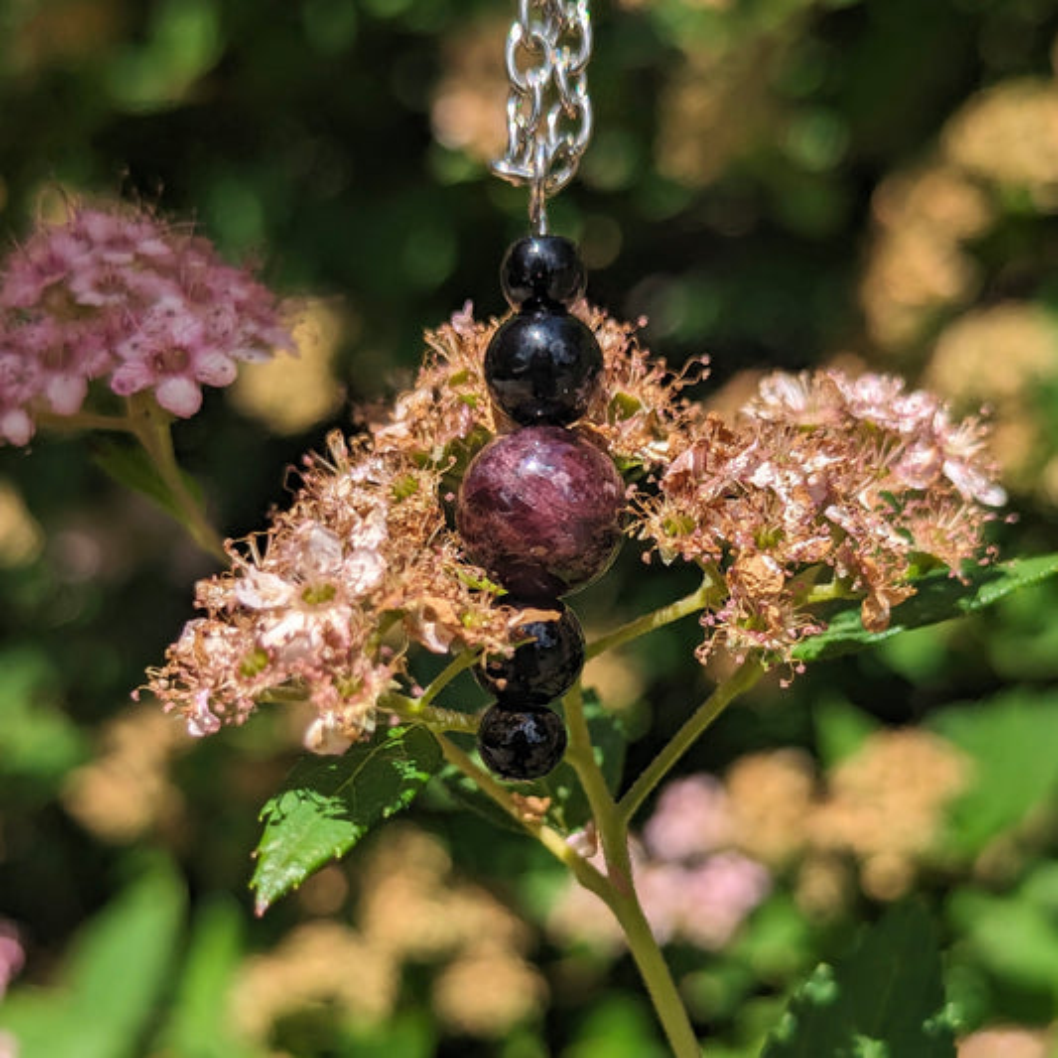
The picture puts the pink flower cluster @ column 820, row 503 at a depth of 15.4 centimeters.
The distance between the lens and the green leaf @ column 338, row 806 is 14.7 centimeters.
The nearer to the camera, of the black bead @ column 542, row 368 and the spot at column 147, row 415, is the black bead @ column 542, row 368.
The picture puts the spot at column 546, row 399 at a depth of 15.1 centimeters.
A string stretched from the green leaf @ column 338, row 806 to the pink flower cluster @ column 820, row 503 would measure 4.1 centimeters.
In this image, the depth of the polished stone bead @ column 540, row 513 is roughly 14.5 centimeters.
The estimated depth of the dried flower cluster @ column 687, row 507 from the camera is 15.3 centimeters.
